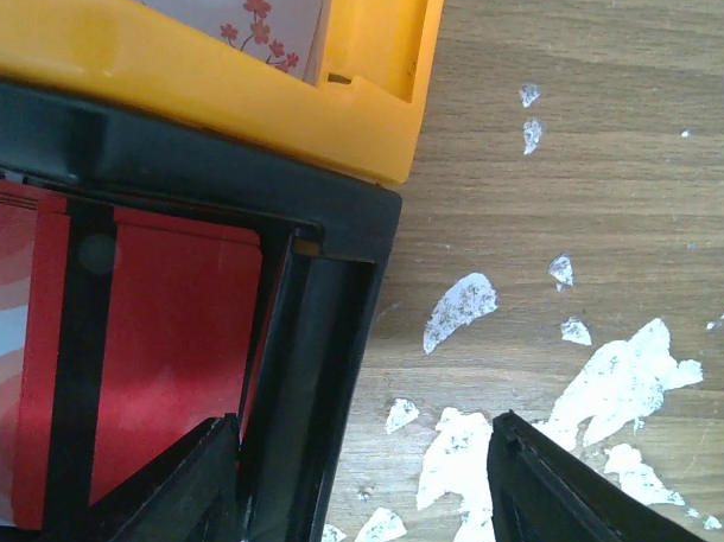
Which is at a greater distance from the camera, point (139, 229) or point (580, 276)? Answer in a sentence.
Answer: Comparing how far point (139, 229) and point (580, 276) are from the camera, the farther is point (580, 276).
Between point (330, 220) and point (382, 380), what's closest to the camera? Answer in a sentence.
Answer: Checking point (330, 220) against point (382, 380), the one with less depth is point (330, 220).
Depth-wise, point (640, 332) or point (27, 400): which comes first? Answer in a sentence.
Answer: Of point (27, 400) and point (640, 332), the one nearer the lens is point (27, 400).
Compute the depth of point (567, 230) in camera coordinates. Report lengths in cm. Roughly is fine. Answer in a sentence.
Answer: The camera depth at point (567, 230) is 13 cm.
Give an estimate of the distance between point (640, 332) and point (330, 220). Report lengths in cm. Roughly is fine. Answer in a sentence.
Answer: The vector from point (640, 332) to point (330, 220) has a length of 11 cm.
Find the real distance, not the image one, between point (580, 276) and point (27, 400). Report lengths in cm. Roughly is fine. Tell me briefly.
Answer: Straight-line distance, point (580, 276) to point (27, 400): 14 cm.
